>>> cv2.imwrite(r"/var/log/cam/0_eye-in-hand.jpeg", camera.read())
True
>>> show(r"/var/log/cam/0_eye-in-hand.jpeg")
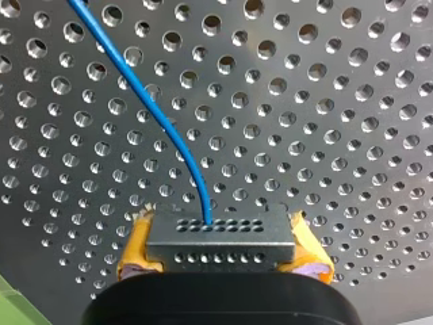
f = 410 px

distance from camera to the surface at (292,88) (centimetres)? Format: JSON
{"answer_cm": 20.9}
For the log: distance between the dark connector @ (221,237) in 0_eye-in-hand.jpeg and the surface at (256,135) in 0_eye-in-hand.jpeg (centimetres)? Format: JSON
{"answer_cm": 11.9}
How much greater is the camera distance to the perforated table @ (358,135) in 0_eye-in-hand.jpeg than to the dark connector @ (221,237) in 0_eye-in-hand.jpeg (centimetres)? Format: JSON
{"answer_cm": 11.3}
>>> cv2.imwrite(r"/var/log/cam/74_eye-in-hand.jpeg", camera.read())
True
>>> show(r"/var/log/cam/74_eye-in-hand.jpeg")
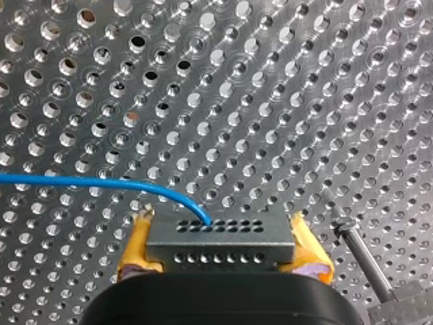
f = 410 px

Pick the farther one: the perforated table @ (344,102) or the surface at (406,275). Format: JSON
{"answer": "surface at (406,275)"}
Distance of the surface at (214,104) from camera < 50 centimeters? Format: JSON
{"answer": true}
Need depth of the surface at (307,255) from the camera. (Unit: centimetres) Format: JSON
{"answer_cm": 11.8}
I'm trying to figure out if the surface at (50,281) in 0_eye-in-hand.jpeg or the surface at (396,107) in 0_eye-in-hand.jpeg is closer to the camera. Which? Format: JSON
{"answer": "surface at (396,107) in 0_eye-in-hand.jpeg"}
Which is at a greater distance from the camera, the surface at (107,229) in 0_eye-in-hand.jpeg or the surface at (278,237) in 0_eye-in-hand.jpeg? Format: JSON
{"answer": "surface at (107,229) in 0_eye-in-hand.jpeg"}
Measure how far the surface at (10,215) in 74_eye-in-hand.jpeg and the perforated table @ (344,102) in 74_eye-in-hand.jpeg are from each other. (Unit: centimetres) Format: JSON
{"answer_cm": 23.0}
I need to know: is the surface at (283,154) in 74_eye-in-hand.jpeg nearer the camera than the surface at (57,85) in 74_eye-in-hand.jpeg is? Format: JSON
{"answer": false}
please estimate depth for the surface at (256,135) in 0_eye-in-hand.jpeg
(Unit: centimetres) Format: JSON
{"answer_cm": 22.5}
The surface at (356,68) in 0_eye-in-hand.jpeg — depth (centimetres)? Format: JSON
{"answer_cm": 20.4}
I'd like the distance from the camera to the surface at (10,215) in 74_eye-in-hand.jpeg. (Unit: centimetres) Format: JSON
{"answer_cm": 27.1}
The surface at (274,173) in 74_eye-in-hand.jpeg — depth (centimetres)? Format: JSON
{"answer_cm": 27.8}
